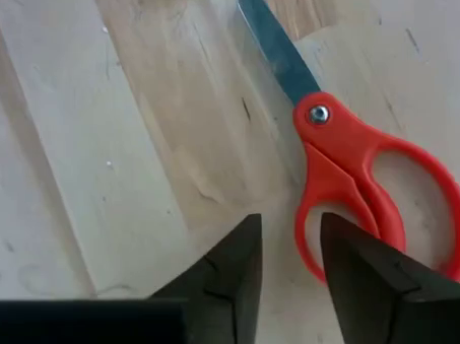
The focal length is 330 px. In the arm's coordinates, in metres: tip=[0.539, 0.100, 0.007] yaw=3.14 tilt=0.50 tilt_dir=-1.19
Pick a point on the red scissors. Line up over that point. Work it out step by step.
Red scissors: pixel (369, 188)
Going straight down, the gripper lands at: (300, 232)
Gap right in the image ≈ 0.023 m
Gap up in the image ≈ 0.015 m
Image right, in the arm's axes = (cos(yaw), sin(yaw)) = (cos(3.14), sin(3.14)) = (-1.000, 0.002)
Image up, in the arm's axes = (-sin(yaw), cos(yaw)) = (-0.002, -1.000)
Move = gap right × image right + gap up × image up = 0.023 × (-1.000, 0.002) + 0.015 × (-0.002, -1.000) = (-0.023, -0.015) m
Target = tip + move = (0.539, 0.100) + (-0.023, -0.015) = (0.516, 0.085) m
Length of the move = √((-0.023)² + (-0.015)²) = 0.027 m
Lined up before moving (within 0.02 m)? 0.027 ≥ 0.02, so no
